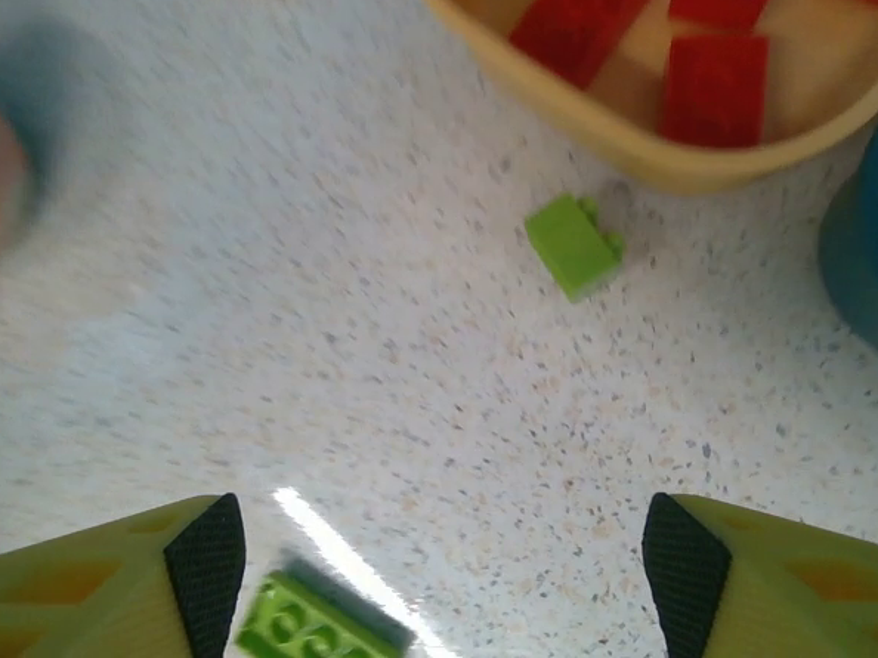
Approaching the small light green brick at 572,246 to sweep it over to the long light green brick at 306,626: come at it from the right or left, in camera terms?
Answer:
Right.
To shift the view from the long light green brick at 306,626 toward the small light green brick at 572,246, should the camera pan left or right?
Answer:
Right.
